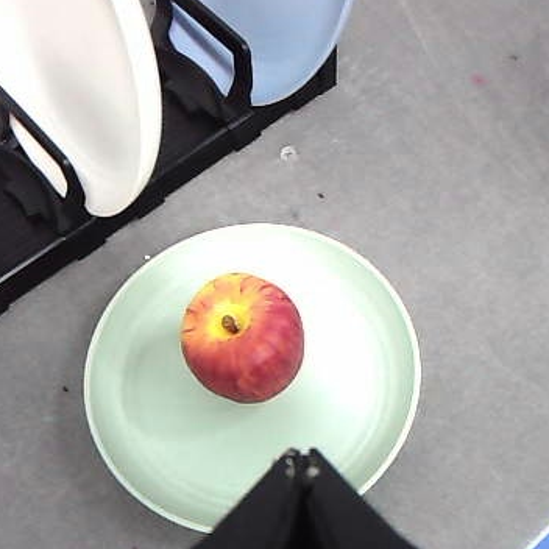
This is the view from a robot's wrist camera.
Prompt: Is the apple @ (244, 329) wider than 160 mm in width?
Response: no

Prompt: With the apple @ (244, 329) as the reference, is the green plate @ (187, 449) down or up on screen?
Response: down

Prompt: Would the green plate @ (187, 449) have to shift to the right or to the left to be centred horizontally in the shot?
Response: right

